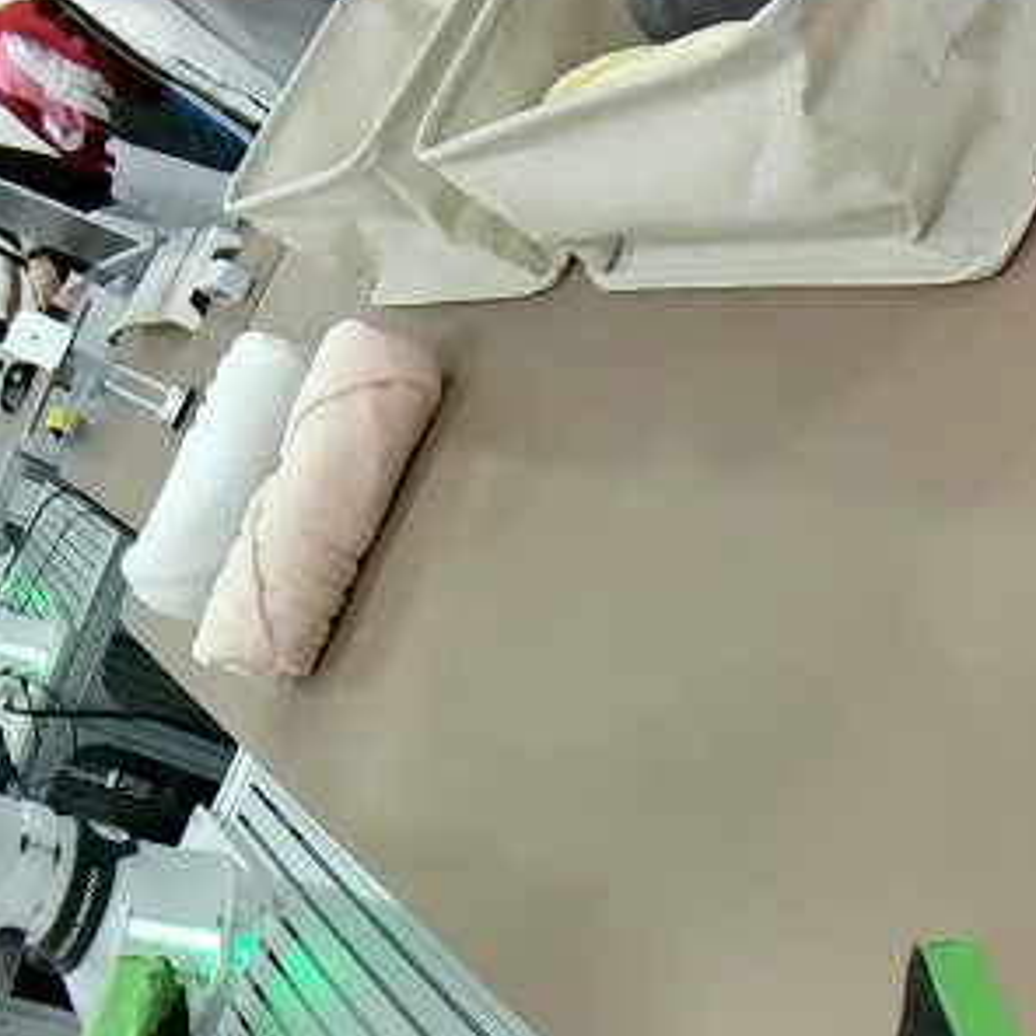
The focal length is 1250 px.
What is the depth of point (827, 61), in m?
0.347
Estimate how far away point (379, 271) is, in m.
0.789
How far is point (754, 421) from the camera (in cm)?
49.0
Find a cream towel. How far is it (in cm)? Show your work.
Position in the image: (369, 393)
Endpoints: (243, 674), (395, 340)
Apparent span = √((395 - 243)² + (674 - 340)²) = 367 px
Real span ≈ 21.1 cm
Depth = focal length · real span / apparent span = 1250 · 21.1 / 367 = 71.9 cm
